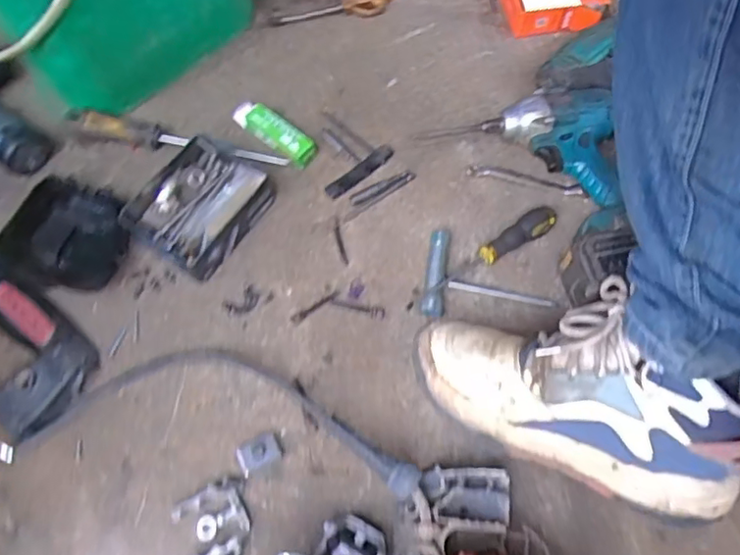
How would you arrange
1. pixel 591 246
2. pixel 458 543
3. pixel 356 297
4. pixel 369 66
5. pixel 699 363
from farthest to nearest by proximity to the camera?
pixel 369 66, pixel 356 297, pixel 591 246, pixel 458 543, pixel 699 363

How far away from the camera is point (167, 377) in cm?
57.0

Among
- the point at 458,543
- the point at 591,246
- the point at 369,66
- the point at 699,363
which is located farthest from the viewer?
the point at 369,66

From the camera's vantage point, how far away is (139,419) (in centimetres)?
55.4

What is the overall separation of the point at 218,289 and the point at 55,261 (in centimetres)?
16.8

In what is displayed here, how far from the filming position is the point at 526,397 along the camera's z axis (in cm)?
47.9

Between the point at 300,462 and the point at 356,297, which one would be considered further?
the point at 356,297

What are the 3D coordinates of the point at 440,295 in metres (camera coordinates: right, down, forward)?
(0.070, 0.018, 0.592)

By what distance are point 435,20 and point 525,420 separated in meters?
0.543

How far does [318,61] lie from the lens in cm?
74.2

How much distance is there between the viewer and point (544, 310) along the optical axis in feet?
1.987

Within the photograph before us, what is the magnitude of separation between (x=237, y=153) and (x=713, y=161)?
467 mm

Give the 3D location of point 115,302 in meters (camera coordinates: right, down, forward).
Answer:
(-0.254, 0.025, 0.596)

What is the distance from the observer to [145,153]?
0.678 m

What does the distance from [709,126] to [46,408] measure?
1.868ft

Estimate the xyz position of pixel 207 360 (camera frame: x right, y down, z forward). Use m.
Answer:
(-0.157, 0.080, 0.577)

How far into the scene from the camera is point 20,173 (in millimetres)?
648

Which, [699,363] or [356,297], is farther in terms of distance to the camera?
[356,297]

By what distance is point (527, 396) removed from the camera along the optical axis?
47.9cm

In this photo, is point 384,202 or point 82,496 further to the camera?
point 384,202

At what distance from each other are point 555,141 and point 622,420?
31.3 centimetres

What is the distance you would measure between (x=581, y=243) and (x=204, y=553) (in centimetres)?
43.2

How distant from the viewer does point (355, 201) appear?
2.133ft
